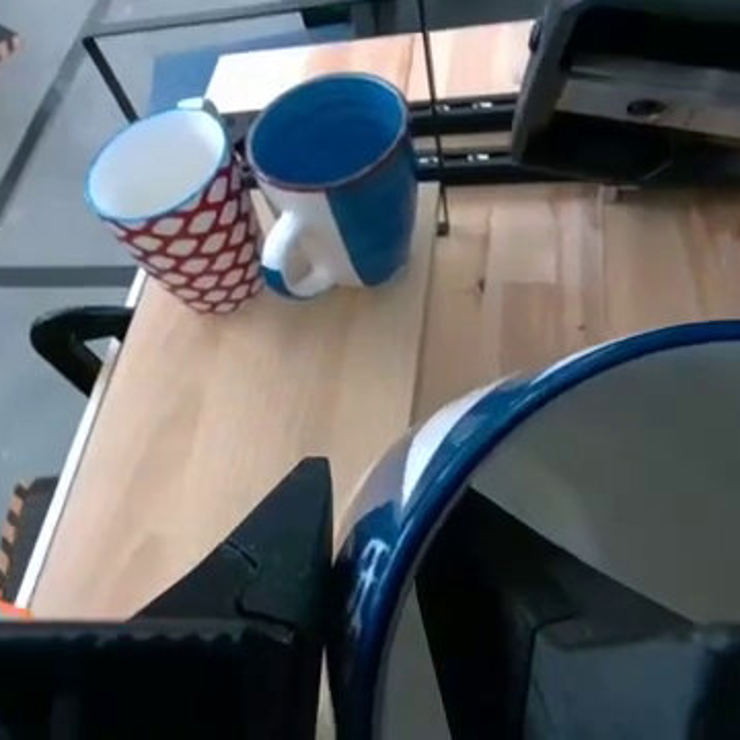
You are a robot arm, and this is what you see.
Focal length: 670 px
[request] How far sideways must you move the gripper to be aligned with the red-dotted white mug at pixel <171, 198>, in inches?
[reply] left: 3.6 in
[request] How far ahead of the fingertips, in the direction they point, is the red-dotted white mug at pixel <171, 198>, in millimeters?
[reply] 275 mm
